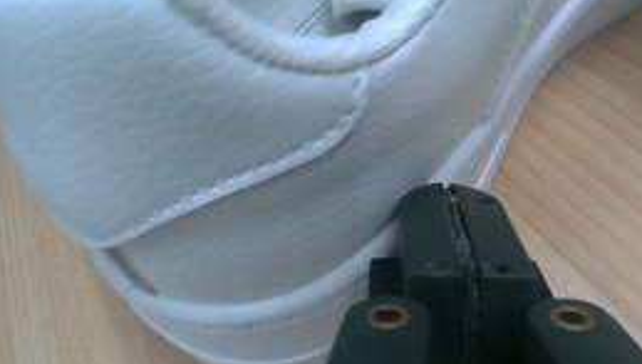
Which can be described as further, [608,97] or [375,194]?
[608,97]

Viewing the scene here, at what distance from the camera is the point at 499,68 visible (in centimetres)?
10.2

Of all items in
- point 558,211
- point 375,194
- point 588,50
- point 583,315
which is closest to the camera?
point 583,315

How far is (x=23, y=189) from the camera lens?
7.50 inches

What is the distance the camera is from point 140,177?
3.28 inches

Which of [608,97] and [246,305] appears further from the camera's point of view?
[608,97]

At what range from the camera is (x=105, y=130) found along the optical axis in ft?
0.256

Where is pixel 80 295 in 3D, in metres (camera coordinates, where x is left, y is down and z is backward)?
(0.065, 0.032, -0.158)

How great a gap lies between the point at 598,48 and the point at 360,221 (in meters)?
0.123

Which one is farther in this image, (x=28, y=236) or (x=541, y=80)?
(x=28, y=236)

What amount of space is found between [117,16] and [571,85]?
141 mm

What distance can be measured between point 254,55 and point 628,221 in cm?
10.8

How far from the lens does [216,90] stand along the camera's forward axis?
0.215ft

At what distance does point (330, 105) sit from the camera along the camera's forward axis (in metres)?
0.074

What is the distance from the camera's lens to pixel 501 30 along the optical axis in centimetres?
9.3

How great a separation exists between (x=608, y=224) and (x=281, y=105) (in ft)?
0.326

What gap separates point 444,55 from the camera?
0.084 metres

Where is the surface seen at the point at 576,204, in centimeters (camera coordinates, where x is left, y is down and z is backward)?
(-6.7, 0.6, -13.4)

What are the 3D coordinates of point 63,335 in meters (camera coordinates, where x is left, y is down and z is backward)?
(0.067, 0.041, -0.151)

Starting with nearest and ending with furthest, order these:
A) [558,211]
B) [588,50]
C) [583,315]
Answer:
1. [583,315]
2. [558,211]
3. [588,50]

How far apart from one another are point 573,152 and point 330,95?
0.326 ft

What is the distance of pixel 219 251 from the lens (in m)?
0.091
